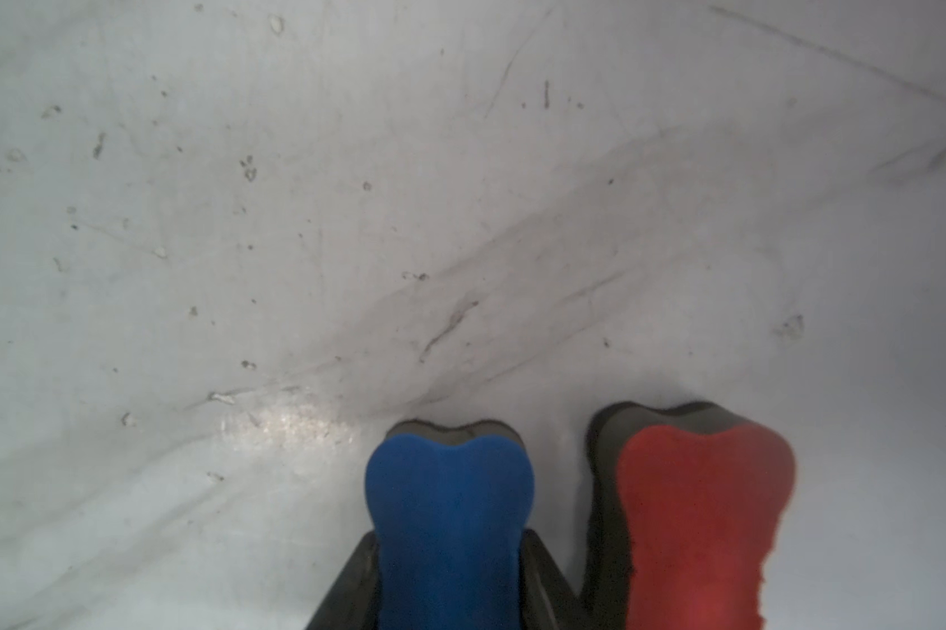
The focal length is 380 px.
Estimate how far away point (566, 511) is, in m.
0.10
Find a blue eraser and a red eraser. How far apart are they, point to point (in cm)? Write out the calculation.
Blue eraser: pixel (450, 488), depth ~ 7.8 cm
Red eraser: pixel (695, 523), depth ~ 7.8 cm
Gap in the image plane ~ 5.1 cm
Depth gap = 7.8 - 7.8 = 0.0 cm
Straight-line distance = sqrt(gap in the image plane**2 + depth gap**2) = sqrt(5.1**2 + 0.0**2) = 5.1 cm
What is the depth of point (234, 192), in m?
0.09
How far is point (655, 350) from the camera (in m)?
0.09
